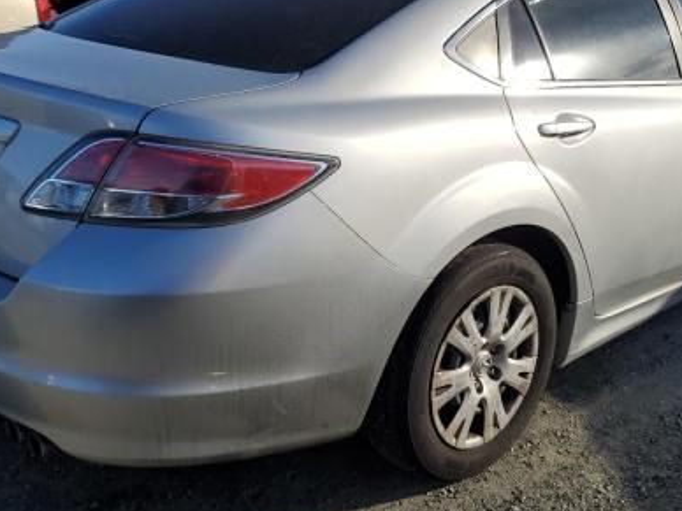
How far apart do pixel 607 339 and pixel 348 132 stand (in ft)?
4.85

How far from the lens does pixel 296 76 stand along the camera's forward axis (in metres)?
2.36

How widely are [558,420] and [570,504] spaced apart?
1.64ft

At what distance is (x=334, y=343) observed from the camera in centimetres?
229

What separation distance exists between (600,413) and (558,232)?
0.82m

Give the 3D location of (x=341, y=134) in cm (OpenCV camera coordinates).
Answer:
(0, -29, 224)

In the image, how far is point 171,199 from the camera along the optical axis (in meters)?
2.08

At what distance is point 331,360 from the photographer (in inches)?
90.8

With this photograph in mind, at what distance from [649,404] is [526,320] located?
82 centimetres

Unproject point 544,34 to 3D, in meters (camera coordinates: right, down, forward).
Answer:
(0.63, -0.69, 2.85)

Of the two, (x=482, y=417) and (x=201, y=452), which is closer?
(x=201, y=452)

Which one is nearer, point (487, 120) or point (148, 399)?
point (148, 399)

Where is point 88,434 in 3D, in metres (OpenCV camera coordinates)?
(-0.58, 0.41, 2.21)

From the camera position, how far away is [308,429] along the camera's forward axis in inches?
93.9

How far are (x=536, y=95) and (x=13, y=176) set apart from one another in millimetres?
1478

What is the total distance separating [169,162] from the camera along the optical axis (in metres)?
2.08

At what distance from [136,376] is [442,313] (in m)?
0.82

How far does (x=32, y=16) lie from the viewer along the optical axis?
21.2 feet

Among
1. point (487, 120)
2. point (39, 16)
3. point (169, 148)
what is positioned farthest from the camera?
point (39, 16)

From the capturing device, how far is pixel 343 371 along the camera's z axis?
234 cm

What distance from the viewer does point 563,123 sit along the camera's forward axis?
2.77 m

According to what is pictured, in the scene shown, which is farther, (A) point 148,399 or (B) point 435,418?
(B) point 435,418

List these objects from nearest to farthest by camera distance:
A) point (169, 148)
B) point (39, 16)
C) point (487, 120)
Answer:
point (169, 148) → point (487, 120) → point (39, 16)
